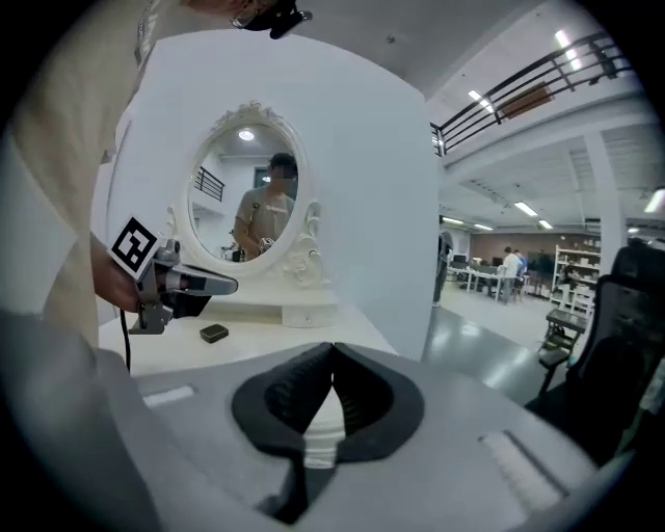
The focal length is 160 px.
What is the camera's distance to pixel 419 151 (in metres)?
0.635

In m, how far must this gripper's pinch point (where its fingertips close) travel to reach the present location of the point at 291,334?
0.388

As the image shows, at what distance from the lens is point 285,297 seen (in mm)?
488

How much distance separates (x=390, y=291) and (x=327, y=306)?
1.123 feet

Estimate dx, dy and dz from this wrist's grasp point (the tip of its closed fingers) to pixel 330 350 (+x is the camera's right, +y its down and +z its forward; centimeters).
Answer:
(0.5, 0.4, -0.9)

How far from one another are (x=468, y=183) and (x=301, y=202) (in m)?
3.350

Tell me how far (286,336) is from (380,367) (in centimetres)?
42.2

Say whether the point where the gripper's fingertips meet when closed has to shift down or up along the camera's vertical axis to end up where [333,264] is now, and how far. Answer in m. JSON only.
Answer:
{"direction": "up", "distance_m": 0.057}

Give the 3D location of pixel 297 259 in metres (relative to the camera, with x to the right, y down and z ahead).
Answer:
(-0.134, -0.022, 0.557)

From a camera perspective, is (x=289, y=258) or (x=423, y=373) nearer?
(x=423, y=373)

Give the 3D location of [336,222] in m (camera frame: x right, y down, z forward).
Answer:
(0.006, -0.167, 0.600)

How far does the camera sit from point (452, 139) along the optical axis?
2077 millimetres

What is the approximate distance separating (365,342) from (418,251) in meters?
0.502

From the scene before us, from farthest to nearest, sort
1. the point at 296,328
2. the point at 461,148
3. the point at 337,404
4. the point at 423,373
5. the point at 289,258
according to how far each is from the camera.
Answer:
1. the point at 461,148
2. the point at 289,258
3. the point at 296,328
4. the point at 337,404
5. the point at 423,373

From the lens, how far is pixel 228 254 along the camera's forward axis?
0.561m

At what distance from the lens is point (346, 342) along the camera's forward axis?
0.410 metres

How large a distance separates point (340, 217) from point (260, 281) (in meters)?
0.395

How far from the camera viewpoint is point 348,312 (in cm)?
61.6

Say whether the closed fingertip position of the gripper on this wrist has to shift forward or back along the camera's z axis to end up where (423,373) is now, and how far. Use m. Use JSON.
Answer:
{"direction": "back", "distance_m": 0.046}

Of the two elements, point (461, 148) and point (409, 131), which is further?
point (461, 148)

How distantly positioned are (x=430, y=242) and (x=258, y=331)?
82.2 centimetres

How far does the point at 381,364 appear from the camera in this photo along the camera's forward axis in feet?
0.239

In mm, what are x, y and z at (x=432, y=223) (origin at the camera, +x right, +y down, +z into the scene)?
(488, -207, 690)

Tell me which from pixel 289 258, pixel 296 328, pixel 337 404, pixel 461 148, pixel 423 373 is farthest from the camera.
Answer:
pixel 461 148

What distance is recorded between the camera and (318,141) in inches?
21.24

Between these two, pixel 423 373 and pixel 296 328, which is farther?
pixel 296 328

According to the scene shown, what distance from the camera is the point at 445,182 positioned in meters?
2.416
